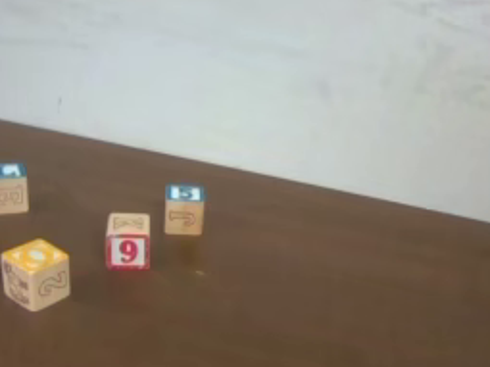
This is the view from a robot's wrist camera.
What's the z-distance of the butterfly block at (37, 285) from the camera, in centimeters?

38.5 cm

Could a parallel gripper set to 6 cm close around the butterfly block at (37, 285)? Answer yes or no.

yes

